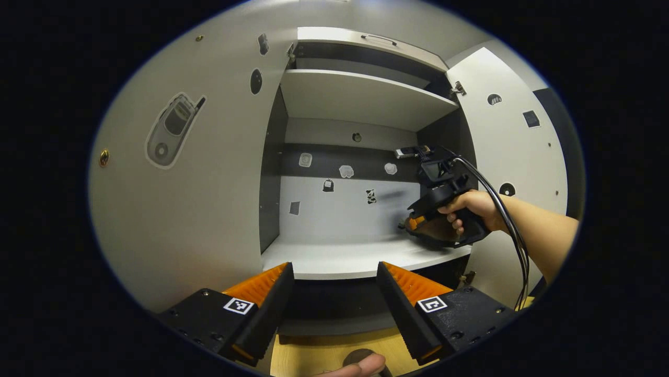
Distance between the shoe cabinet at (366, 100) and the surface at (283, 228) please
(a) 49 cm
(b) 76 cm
(a) 49 cm

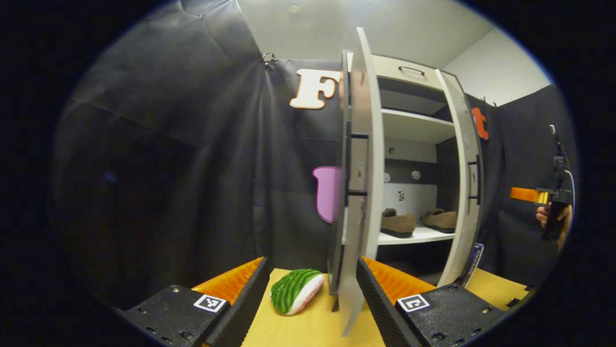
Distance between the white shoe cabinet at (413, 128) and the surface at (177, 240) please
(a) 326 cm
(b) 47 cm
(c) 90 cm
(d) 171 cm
(c) 90 cm

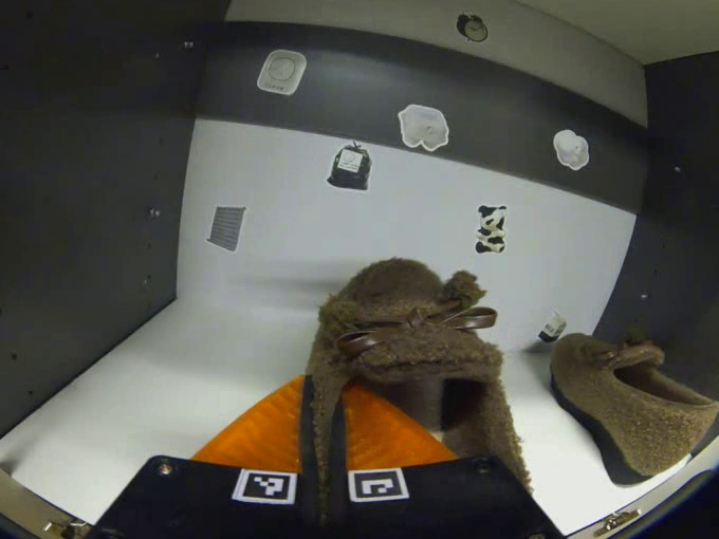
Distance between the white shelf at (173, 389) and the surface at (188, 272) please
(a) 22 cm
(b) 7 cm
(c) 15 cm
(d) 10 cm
(c) 15 cm

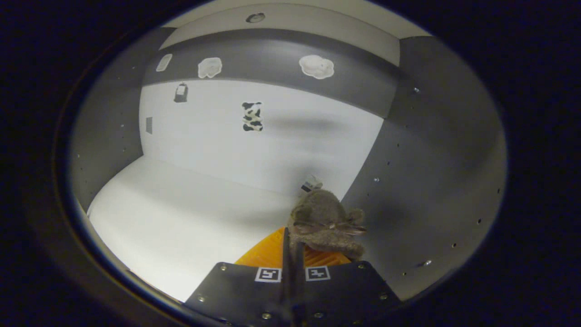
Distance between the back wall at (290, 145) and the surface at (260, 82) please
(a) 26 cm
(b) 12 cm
(b) 12 cm

